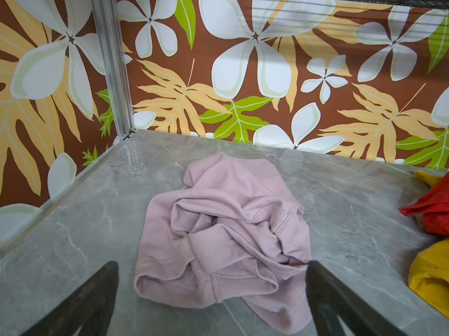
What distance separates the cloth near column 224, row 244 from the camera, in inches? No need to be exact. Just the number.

8

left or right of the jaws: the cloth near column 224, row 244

right

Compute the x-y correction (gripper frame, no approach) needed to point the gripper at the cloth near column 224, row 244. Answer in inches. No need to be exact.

right: 1, down: 3

